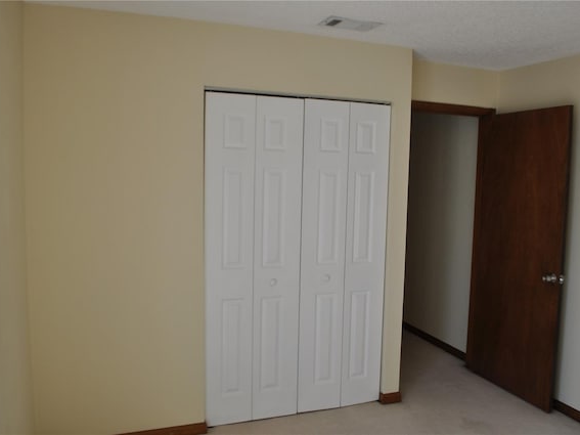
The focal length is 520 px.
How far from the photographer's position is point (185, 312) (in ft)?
10.0

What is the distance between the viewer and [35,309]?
109 inches

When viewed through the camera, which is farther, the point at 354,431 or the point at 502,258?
the point at 502,258

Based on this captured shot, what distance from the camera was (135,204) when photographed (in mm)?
2889

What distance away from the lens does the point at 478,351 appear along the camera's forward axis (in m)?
4.08

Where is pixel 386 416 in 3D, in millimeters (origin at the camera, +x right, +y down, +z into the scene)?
(626, 1291, 3377)

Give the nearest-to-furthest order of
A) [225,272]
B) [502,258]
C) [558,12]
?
[558,12] < [225,272] < [502,258]

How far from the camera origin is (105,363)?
292 cm

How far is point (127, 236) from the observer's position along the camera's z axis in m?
2.89

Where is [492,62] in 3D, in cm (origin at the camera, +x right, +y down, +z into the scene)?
(145, -110, 369)

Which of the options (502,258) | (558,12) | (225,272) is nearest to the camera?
(558,12)

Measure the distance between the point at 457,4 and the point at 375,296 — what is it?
186cm

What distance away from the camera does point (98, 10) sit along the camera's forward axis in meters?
2.75

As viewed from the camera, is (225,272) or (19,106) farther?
(225,272)

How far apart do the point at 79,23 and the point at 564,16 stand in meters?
2.48

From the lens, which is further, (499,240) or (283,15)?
(499,240)

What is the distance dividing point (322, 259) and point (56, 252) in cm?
154

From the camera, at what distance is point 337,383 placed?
3.46 meters

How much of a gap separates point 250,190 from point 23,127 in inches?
48.5

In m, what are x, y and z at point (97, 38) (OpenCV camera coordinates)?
(-1.01, -0.94, 2.76)

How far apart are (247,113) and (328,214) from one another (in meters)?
0.81

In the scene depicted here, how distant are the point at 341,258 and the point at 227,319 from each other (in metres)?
0.82

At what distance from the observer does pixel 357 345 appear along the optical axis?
3485 mm
